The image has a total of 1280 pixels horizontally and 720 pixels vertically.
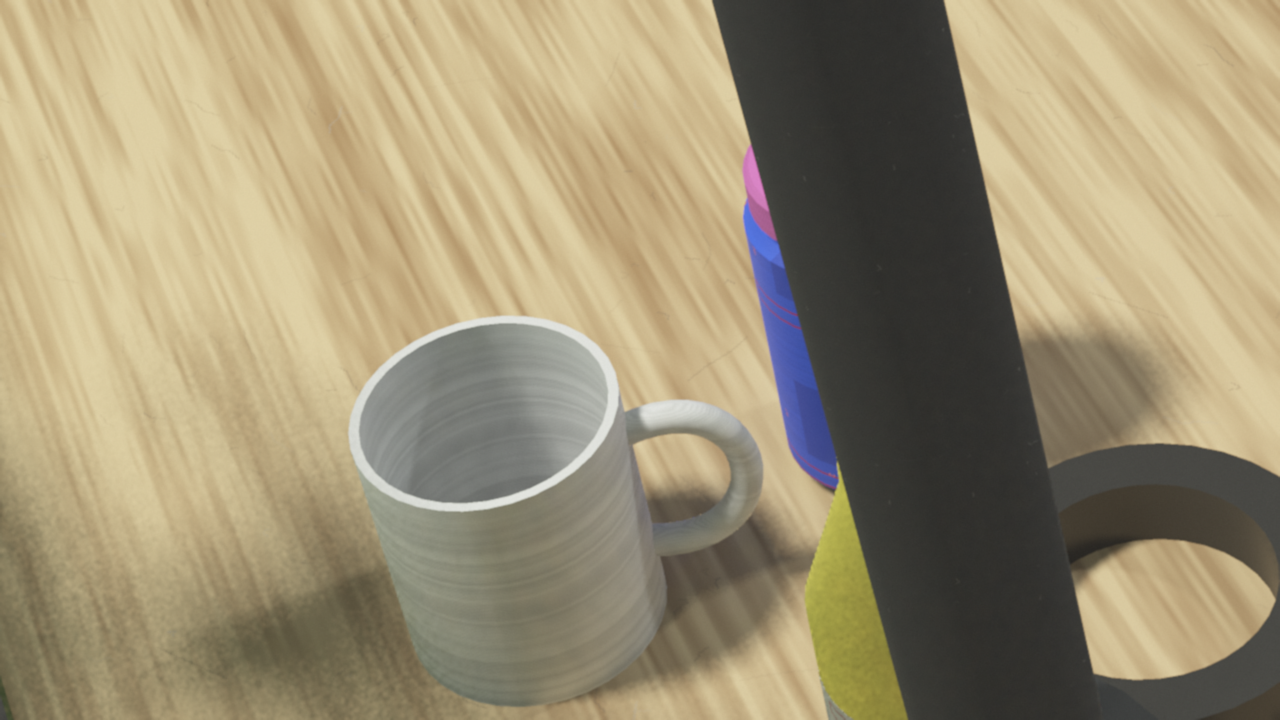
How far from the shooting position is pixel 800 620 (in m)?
1.078

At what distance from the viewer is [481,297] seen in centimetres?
120.8

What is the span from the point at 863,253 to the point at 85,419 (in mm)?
589

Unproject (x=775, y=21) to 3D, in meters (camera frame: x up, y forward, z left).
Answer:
(0.059, 0.624, -0.024)

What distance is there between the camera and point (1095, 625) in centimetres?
105.7

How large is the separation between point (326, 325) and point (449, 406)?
0.136 meters

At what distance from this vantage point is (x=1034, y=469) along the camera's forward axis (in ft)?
2.315

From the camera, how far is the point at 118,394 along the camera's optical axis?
1.204 metres

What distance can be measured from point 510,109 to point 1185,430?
29.6 centimetres

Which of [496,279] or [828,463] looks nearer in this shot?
[828,463]

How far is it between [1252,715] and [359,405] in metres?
0.273

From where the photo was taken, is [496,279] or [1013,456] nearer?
[1013,456]

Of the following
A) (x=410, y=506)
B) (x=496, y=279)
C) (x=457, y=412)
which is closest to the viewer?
(x=410, y=506)

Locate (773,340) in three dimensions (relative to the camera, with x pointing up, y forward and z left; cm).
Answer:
(0.6, 108.1, -4.0)

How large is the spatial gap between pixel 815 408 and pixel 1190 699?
154 mm

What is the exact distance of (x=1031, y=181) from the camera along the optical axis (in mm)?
1203

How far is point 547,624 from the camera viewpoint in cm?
104.8

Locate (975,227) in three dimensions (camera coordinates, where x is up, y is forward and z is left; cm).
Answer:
(2.5, 66.4, -6.2)

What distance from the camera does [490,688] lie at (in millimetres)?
1069

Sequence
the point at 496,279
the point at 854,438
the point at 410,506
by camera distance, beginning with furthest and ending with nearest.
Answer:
the point at 496,279, the point at 410,506, the point at 854,438

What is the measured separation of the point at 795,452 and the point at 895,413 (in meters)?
0.433

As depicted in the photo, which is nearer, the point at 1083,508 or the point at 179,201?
the point at 1083,508

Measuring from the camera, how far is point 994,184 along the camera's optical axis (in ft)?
3.954
